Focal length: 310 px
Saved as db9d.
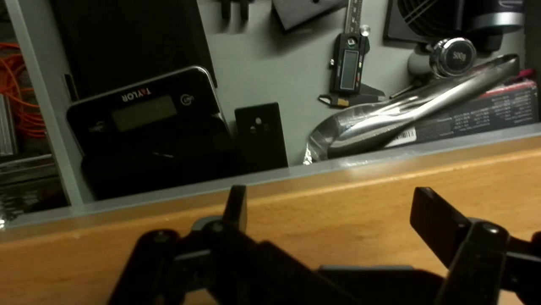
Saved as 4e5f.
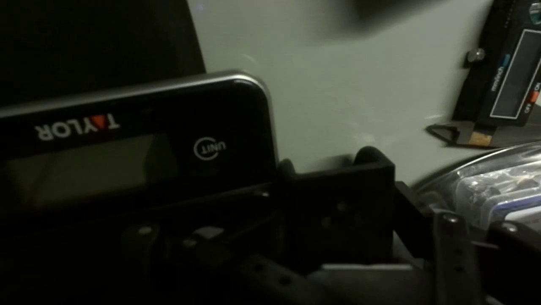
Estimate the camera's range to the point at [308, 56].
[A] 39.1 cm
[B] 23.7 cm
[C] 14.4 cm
[C]

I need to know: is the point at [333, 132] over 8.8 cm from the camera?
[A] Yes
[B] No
[A]

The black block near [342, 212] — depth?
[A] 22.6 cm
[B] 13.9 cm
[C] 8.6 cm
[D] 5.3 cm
[B]

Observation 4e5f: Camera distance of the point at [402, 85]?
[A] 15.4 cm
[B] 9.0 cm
[A]

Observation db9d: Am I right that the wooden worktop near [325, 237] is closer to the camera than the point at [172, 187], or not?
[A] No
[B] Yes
[B]

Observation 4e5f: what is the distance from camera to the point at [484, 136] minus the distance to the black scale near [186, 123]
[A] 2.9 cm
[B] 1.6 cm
[A]

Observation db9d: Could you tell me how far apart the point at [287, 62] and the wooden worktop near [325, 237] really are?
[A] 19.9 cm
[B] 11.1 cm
[A]

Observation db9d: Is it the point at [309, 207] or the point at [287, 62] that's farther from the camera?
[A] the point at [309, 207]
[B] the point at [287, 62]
[B]

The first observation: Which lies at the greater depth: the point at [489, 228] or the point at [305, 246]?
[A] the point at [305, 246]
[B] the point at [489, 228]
[A]

